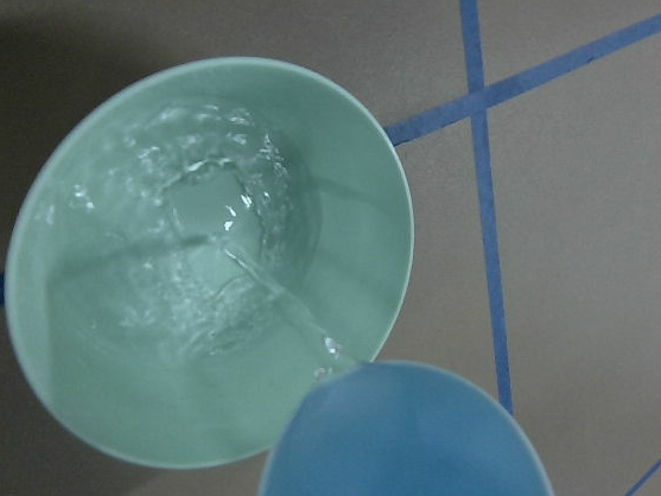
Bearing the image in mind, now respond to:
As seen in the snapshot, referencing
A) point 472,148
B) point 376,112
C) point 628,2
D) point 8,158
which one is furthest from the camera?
point 628,2

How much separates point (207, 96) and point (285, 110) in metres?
0.02

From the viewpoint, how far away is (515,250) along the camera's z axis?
11.39 inches

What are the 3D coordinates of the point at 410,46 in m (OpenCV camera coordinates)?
(0.032, -0.080, 0.218)

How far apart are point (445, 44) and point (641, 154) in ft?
0.58

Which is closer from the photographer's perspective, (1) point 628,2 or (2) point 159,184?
(2) point 159,184

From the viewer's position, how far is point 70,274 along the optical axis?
168 mm

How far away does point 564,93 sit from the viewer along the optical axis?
0.28 metres

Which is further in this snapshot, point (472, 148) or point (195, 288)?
point (472, 148)

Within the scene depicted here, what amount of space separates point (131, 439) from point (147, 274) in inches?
2.08

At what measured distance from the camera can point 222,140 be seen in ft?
0.59

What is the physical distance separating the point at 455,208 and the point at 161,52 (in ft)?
0.48

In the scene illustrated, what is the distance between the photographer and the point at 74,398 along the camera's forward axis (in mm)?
147

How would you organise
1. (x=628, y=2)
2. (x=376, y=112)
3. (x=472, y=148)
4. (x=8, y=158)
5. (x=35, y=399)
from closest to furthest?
(x=8, y=158) → (x=35, y=399) → (x=376, y=112) → (x=472, y=148) → (x=628, y=2)

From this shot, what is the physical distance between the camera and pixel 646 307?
0.39 meters

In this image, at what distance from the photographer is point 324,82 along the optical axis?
0.490 feet

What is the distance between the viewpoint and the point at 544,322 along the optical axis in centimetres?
32.2

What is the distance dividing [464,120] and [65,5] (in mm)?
162

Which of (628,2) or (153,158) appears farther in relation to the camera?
(628,2)

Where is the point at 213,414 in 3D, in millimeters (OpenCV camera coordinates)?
(-39, 55, 183)

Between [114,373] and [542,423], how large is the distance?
28.4cm

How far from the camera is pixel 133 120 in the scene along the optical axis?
0.16 m

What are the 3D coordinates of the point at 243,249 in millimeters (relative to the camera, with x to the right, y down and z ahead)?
(-31, 1, 199)
